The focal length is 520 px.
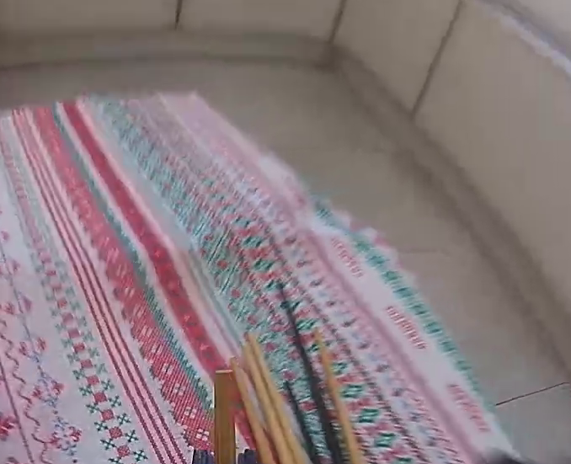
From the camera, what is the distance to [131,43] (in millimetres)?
1122

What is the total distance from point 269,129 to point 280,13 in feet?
1.224

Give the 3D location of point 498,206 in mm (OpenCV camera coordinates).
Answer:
(374, -57, 863)

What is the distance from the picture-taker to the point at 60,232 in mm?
323

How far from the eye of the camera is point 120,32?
109.0cm

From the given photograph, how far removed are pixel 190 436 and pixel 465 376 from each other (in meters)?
0.191

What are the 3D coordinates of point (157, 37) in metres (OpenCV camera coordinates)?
(-0.282, -0.467, 1.138)

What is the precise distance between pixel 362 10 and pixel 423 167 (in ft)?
1.361

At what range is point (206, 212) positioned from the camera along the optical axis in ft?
1.220

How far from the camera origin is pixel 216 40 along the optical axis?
1.201 metres

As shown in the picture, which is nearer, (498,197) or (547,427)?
(547,427)

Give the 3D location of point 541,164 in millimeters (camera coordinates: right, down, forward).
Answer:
(413, -125, 766)

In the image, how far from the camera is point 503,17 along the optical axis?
2.604 ft

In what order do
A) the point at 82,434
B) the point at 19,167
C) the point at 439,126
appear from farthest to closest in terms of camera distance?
the point at 439,126 > the point at 19,167 > the point at 82,434

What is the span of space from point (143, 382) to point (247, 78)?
103.0 cm

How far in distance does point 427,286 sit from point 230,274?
0.537m

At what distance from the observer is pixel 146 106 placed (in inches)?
18.82

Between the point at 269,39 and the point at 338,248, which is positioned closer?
the point at 338,248

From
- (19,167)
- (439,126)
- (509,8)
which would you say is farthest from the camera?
(439,126)

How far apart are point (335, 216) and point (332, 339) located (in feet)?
0.453

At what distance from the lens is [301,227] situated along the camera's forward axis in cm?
39.6

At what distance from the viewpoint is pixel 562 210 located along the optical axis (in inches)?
28.84

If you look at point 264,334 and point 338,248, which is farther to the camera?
point 338,248
